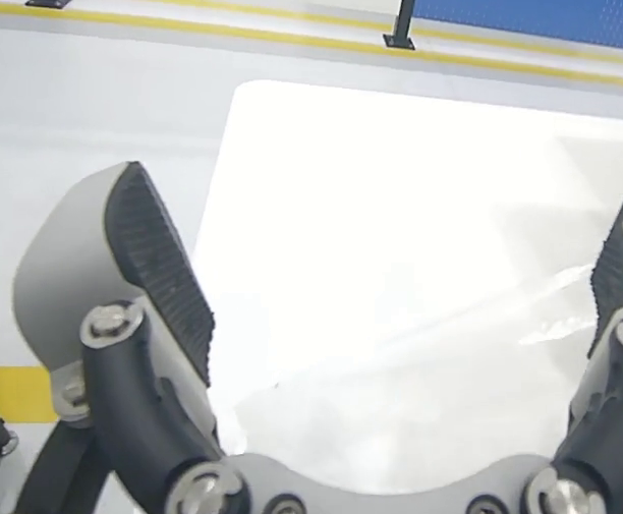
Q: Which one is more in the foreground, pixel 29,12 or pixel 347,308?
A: Pixel 347,308
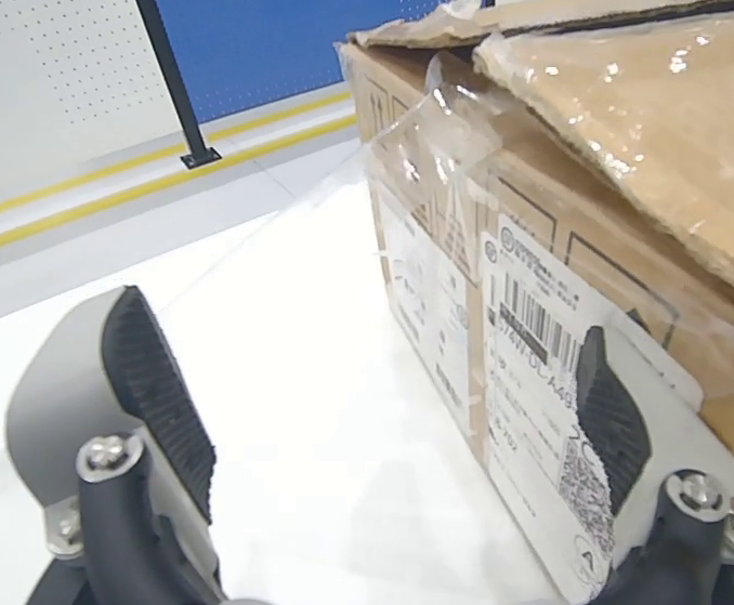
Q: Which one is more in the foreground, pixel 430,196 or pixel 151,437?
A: Pixel 151,437
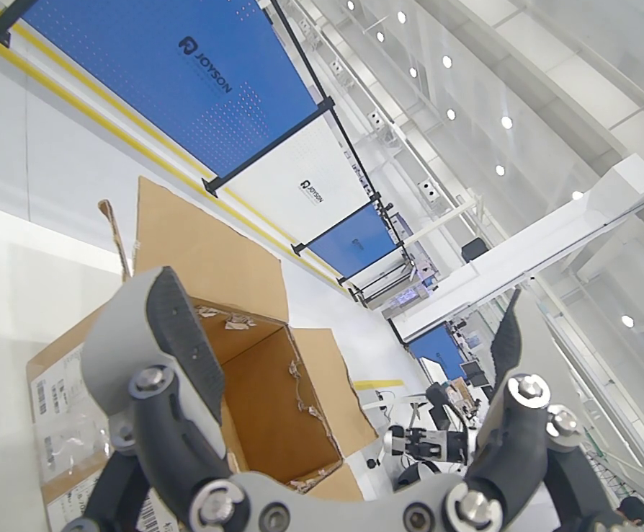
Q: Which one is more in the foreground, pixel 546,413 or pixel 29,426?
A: Pixel 546,413
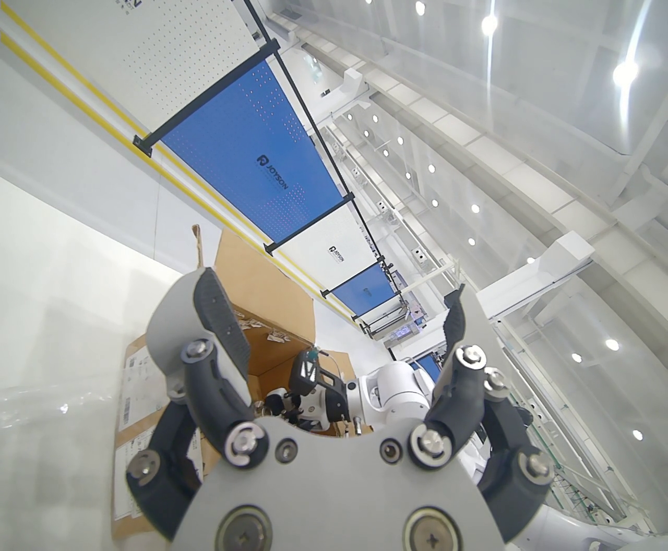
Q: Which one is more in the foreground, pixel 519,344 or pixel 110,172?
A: Pixel 110,172
